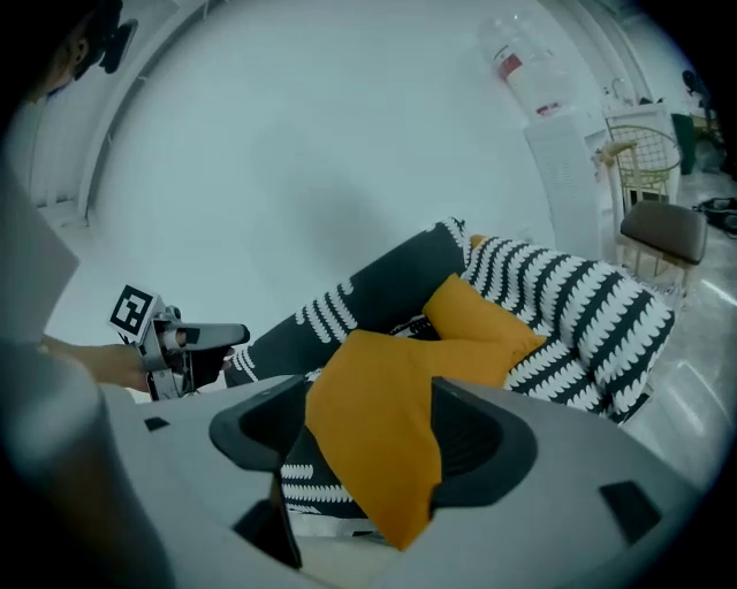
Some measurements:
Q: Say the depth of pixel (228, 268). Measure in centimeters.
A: 72.8 centimetres
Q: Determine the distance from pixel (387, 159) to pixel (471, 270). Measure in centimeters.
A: 53.6 centimetres
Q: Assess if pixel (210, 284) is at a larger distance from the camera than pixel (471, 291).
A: Yes
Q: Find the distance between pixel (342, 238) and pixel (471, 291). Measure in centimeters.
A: 51.4 centimetres
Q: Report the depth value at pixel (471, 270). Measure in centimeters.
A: 60.4 centimetres
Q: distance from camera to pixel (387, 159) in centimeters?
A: 57.1 centimetres
